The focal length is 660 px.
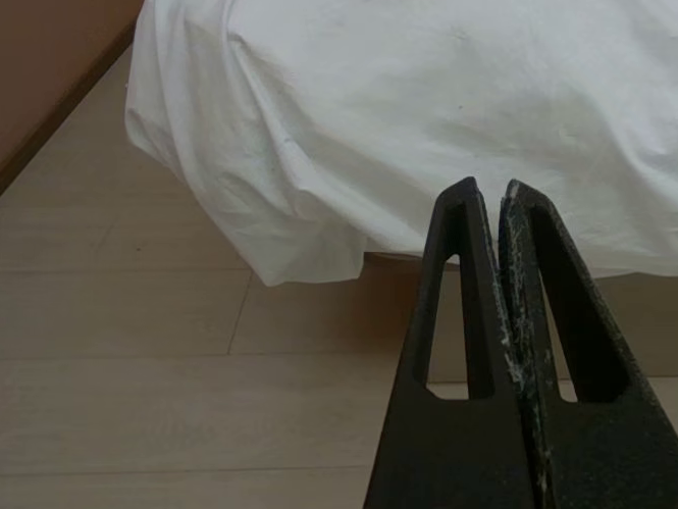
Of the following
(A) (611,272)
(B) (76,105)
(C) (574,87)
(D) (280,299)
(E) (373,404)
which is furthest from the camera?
(B) (76,105)

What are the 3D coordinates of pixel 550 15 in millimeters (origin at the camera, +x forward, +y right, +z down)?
(510, 172, -195)

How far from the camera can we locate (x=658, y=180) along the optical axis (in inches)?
20.31

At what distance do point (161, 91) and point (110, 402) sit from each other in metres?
0.57

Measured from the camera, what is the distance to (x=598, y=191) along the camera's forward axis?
0.54 m

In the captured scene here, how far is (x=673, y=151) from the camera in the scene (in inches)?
19.94

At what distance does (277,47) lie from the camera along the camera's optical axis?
54.0 cm

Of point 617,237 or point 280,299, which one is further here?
point 280,299

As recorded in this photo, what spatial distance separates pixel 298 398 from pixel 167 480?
0.20 metres

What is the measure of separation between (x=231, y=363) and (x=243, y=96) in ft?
1.91

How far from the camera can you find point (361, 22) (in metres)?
0.54

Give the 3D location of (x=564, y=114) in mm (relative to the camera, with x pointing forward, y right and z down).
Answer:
(515, 184, -114)

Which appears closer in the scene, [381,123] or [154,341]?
[381,123]

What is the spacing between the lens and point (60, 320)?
3.827ft

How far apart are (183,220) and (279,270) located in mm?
721

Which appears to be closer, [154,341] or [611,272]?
[611,272]

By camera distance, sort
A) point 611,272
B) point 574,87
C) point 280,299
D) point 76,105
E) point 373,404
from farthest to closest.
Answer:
point 76,105 → point 280,299 → point 373,404 → point 611,272 → point 574,87

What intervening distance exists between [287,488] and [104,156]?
0.97 meters

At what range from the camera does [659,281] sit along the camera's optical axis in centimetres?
78.5

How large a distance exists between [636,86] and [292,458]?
64.8 cm

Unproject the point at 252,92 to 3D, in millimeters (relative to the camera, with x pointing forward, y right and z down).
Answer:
(548, -68, -132)

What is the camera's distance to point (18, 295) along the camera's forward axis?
4.028 ft

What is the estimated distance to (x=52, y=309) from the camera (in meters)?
1.19
